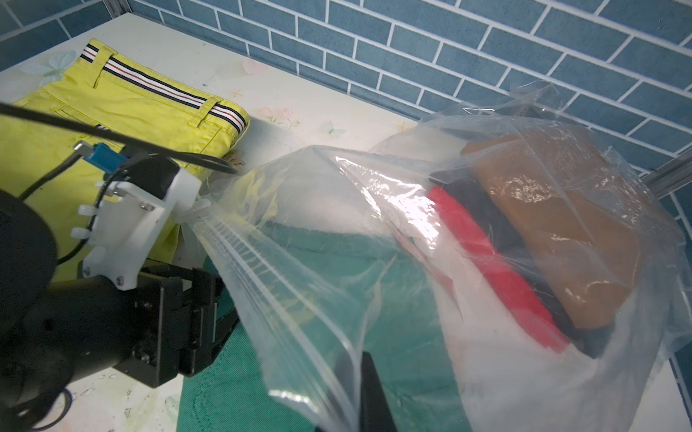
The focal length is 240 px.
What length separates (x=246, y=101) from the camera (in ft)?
1.53

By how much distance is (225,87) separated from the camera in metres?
0.48

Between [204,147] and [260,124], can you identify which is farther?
[260,124]

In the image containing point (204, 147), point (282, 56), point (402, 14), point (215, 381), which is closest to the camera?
point (215, 381)

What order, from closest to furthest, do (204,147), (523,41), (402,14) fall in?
1. (204,147)
2. (523,41)
3. (402,14)

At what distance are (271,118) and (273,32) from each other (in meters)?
0.21

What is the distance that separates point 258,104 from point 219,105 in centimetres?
16.0

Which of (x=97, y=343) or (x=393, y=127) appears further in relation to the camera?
(x=393, y=127)

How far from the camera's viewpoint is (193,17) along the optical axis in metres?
0.55

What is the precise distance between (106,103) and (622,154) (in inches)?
32.86

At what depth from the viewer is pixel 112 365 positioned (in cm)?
15.3

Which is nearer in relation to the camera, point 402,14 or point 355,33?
point 402,14

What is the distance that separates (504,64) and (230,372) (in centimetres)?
58.3

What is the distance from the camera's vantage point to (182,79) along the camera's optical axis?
1.537 feet

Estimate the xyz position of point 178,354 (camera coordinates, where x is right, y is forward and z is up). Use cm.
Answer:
(-11.7, 16.8, -8.4)

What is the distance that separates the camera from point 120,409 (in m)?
0.23

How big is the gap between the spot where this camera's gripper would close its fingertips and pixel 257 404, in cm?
19.3

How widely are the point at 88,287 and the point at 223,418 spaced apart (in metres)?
0.16

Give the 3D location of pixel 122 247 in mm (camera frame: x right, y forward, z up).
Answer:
(-147, 157, -15)

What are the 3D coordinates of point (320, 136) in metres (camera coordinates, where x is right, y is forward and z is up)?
(-0.052, 0.455, 0.152)

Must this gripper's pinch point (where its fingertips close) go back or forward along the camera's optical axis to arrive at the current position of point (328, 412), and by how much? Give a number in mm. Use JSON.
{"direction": "back", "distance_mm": 30}

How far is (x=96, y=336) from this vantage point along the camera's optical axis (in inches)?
5.39

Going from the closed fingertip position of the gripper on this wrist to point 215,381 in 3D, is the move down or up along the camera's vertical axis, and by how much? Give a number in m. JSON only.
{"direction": "down", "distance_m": 0.092}

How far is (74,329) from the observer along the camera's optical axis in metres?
0.13

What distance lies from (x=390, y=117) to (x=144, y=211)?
47.1 centimetres

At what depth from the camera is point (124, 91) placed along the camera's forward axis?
0.32 m

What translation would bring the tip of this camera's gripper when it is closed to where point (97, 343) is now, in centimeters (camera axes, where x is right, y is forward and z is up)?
(-14.3, 4.2, -1.3)
